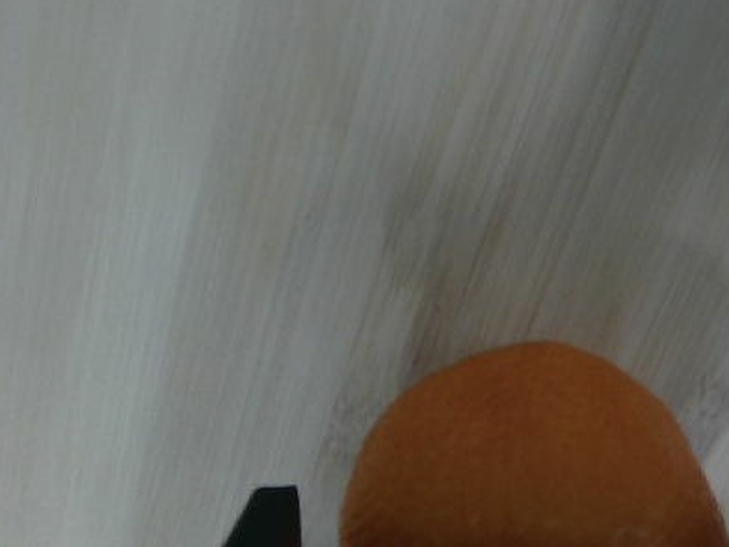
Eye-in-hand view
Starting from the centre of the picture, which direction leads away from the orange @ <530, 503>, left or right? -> left
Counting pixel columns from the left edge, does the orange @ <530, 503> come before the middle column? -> no
